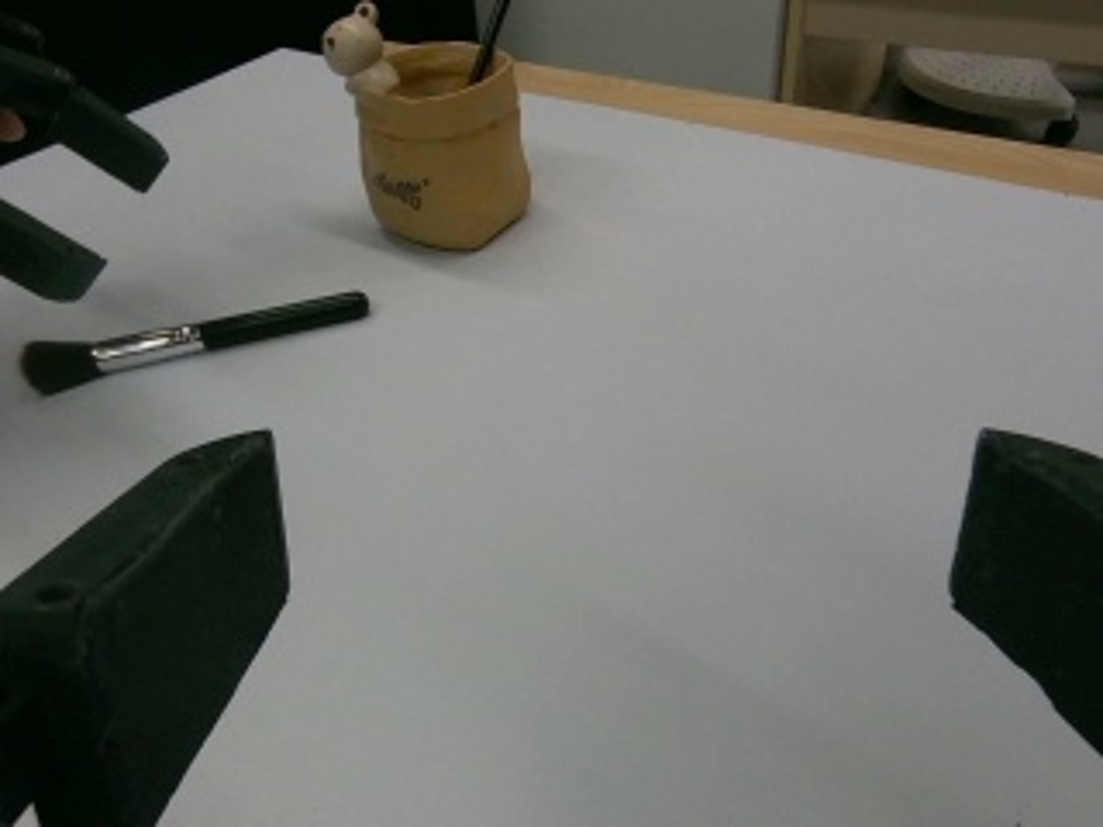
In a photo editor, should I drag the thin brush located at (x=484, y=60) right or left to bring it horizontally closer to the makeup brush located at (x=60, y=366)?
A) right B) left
B
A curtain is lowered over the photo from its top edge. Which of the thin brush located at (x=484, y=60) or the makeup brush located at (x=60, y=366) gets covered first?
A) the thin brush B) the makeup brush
A
